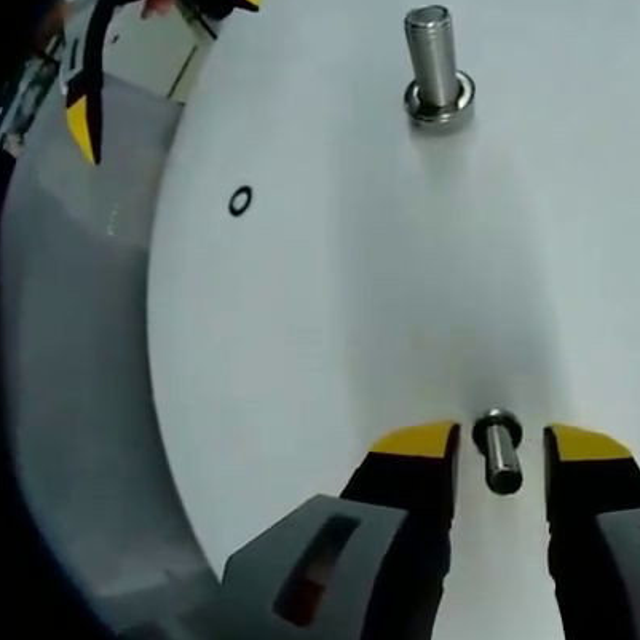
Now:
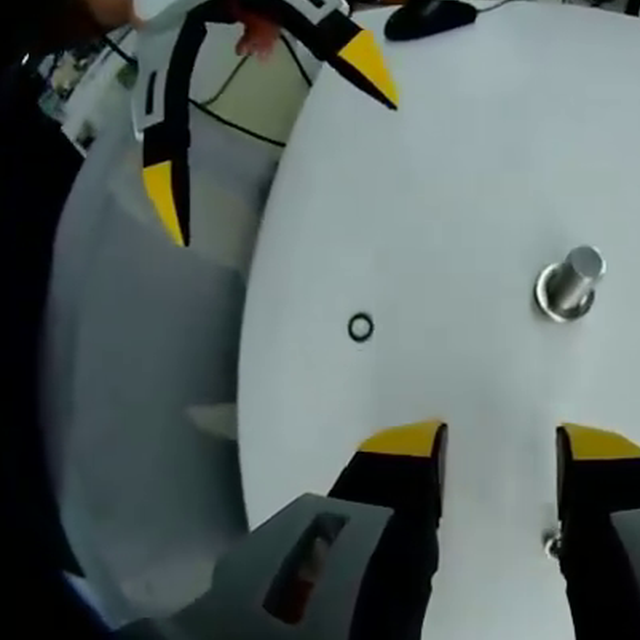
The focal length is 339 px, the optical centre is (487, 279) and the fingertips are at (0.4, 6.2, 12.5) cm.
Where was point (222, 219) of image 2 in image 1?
[135, 168]
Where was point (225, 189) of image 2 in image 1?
[138, 146]
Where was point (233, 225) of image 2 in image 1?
[145, 172]
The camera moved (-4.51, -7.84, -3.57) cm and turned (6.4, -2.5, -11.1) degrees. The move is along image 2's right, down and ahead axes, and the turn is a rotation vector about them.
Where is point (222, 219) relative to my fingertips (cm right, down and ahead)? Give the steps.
Same point in image 1: (135, 168)
Lens distortion: too large to triangulate
Depth by eye: about 20.8 cm
Right of the camera: about -21.3 cm
Down from the camera: about -4.9 cm
From the fingertips = (right, down, depth) - fingertips = (-21.3, -4.9, 20.8) - (0.4, 6.2, 12.5) = (-21.7, -11.1, 8.3) cm
Between the fingers? no
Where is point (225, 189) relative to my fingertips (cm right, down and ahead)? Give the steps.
Same point in image 1: (138, 146)
Lens distortion: too large to triangulate
Depth by eye: about 20.7 cm
Right of the camera: about -21.2 cm
Down from the camera: about -7.4 cm
From the fingertips = (right, down, depth) - fingertips = (-21.2, -7.4, 20.7) - (0.4, 6.2, 12.5) = (-21.6, -13.6, 8.2) cm
Between the fingers? no
